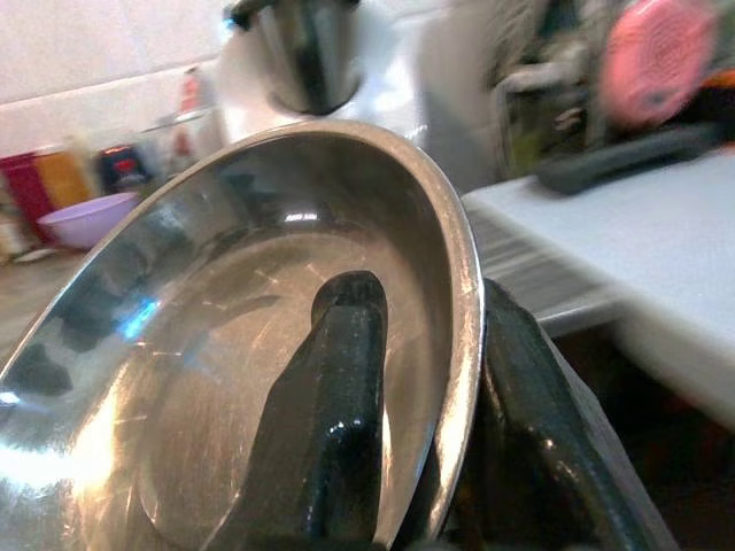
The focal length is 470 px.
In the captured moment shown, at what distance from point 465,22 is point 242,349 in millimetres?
944

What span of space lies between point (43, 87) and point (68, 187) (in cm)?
19.9

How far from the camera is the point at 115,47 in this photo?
0.84m

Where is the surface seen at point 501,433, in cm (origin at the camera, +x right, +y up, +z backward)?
(1.8, -2.2, -6.2)

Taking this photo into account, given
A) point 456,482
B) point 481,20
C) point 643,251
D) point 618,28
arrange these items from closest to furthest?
point 456,482 → point 643,251 → point 618,28 → point 481,20

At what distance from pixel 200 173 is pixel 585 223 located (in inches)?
14.94

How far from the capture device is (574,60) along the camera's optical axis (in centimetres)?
64.5

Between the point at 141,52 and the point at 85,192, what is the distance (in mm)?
278

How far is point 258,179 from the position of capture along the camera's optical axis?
0.540ft

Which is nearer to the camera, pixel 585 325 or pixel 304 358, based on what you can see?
pixel 304 358

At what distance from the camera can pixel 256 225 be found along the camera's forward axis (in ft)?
0.58

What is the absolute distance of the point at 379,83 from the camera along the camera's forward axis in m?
0.69

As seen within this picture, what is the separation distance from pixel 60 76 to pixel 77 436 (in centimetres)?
92.7

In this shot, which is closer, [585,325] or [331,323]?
[331,323]

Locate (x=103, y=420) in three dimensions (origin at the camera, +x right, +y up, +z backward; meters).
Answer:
(-0.093, -0.054, -0.164)

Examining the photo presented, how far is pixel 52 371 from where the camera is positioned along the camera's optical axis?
0.16 meters

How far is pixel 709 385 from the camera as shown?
0.814 feet

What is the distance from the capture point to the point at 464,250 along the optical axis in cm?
8.2

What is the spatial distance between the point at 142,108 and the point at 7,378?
0.86 meters

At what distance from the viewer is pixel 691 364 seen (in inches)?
10.13

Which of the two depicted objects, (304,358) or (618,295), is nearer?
(304,358)

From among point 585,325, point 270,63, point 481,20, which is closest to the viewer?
point 585,325

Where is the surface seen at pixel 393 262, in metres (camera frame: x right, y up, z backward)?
(0.008, 0.002, -0.132)
